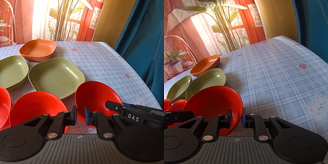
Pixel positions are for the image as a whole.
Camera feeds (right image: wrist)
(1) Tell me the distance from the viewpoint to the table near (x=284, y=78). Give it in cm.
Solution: 23.3 cm
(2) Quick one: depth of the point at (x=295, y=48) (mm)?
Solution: 331 mm
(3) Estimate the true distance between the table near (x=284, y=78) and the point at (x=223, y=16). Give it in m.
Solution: 0.472 m
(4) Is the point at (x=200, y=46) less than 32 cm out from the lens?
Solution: no
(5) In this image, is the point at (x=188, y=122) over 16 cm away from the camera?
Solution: no
